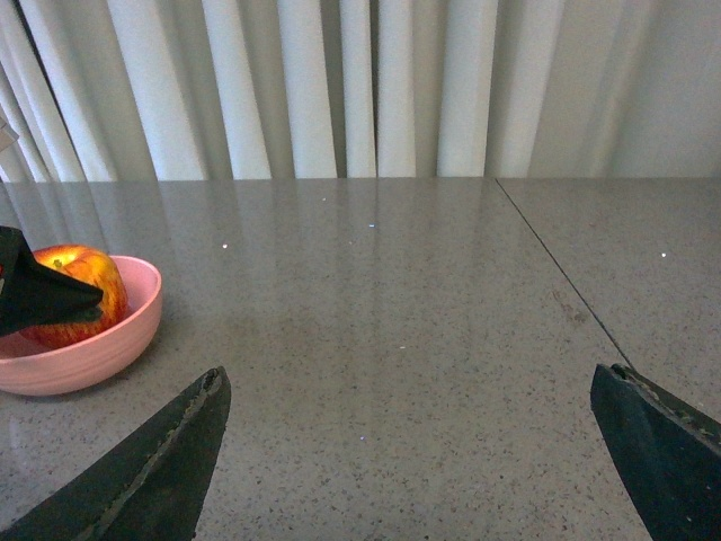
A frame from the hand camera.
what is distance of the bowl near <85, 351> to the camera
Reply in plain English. The camera is separated from the bowl near <85, 351> by 27.6 centimetres.
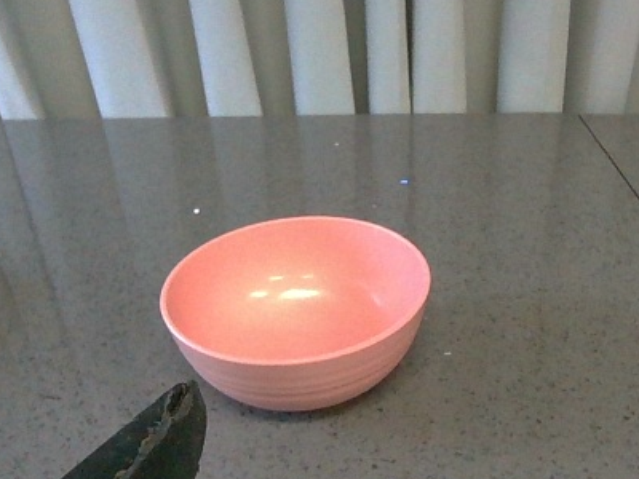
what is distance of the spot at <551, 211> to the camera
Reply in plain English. The camera is separated from the spot at <551, 211> by 49.2 centimetres.
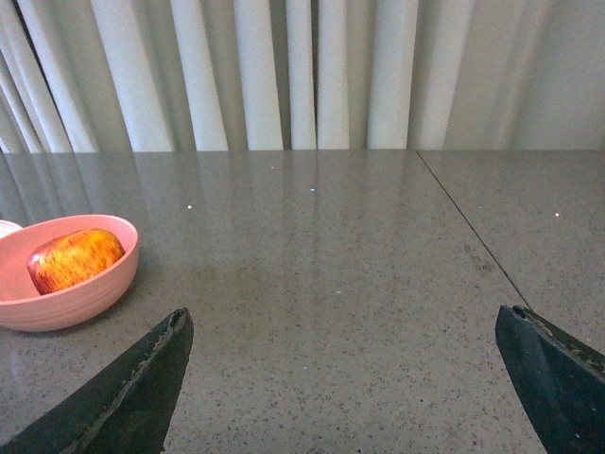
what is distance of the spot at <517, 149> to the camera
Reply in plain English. The camera is separated from the spot at <517, 149> by 75.1 centimetres.
